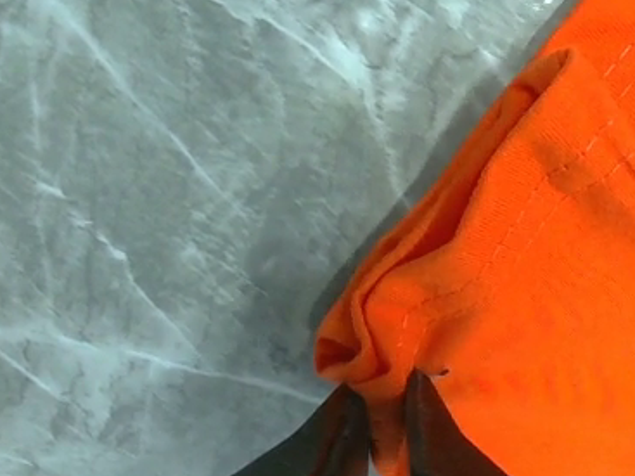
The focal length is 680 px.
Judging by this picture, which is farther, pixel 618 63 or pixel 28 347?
pixel 28 347

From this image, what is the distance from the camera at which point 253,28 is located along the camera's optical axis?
12.3 centimetres

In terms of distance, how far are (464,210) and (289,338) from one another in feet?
0.150

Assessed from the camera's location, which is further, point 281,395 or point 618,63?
point 281,395

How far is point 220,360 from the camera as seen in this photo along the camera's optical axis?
0.147 meters

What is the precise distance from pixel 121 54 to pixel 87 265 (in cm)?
4.1

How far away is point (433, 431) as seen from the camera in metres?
0.104

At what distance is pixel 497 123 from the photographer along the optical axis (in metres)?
0.123

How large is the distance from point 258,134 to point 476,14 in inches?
1.74

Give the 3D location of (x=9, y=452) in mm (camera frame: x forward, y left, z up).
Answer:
(158, 69, -48)

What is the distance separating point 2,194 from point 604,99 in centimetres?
11.2

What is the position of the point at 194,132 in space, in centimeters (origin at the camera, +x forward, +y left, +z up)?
(13.0, 2.2, 1.9)

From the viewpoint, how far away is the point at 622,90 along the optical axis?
0.395ft

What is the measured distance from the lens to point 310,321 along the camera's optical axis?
0.143 meters

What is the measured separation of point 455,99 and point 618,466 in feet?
0.305

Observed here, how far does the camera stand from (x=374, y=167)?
0.427 feet

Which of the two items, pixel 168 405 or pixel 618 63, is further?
pixel 168 405

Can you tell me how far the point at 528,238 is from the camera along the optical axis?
0.129m

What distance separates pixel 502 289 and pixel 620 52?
49 mm

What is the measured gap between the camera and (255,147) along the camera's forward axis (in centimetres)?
13.0

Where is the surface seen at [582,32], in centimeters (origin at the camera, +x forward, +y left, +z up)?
(11.8, -4.7, 3.6)
